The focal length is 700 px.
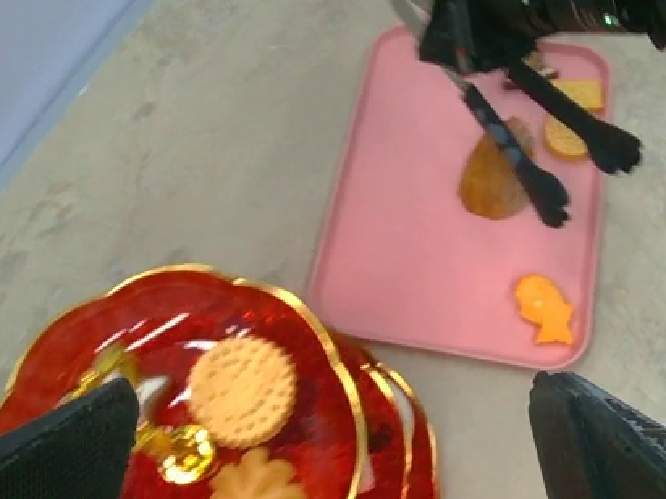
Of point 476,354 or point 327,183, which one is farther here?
point 327,183

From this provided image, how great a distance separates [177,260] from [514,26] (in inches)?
13.08

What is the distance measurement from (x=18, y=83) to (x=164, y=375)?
1.496 feet

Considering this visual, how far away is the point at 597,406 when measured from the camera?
0.120 meters

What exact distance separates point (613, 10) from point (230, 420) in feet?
0.900

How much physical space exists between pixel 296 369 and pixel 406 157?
1.112 ft

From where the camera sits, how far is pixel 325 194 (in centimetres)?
60.5

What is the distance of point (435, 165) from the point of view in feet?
1.971

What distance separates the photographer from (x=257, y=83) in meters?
0.661

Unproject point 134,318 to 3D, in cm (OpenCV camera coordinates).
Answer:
(-8.7, 3.1, 31.5)

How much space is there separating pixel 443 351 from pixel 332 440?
25.9 centimetres

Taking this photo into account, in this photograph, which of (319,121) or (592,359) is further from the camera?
(319,121)

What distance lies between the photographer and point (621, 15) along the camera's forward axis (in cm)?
34.8

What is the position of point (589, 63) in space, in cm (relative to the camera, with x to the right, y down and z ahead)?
(23.4, -16.9, 62.1)

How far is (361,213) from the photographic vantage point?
59.1 centimetres

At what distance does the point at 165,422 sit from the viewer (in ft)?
1.002

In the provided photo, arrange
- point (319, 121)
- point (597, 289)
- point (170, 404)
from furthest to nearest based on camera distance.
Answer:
1. point (319, 121)
2. point (597, 289)
3. point (170, 404)

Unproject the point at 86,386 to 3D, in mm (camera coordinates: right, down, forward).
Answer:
(-107, 60, 309)

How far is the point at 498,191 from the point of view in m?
0.568

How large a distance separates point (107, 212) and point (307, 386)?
15.02 inches

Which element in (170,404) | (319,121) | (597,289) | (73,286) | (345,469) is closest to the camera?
(345,469)

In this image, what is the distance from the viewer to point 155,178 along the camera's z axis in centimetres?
63.1

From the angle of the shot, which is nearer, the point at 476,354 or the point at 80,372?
the point at 80,372
